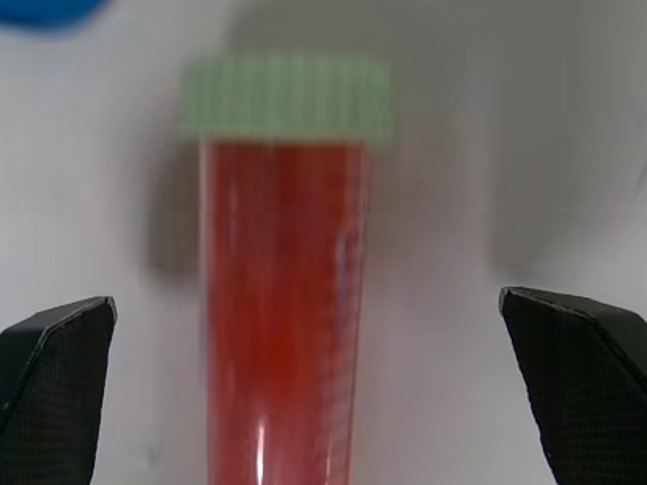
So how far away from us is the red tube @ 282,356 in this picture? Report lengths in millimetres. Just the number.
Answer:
95
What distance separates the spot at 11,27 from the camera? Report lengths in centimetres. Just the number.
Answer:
11.0
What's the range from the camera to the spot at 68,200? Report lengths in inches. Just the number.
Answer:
4.5
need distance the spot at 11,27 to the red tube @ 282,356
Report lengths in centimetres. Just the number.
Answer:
7.7
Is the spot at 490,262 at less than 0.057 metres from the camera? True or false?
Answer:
false
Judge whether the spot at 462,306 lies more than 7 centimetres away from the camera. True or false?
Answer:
true
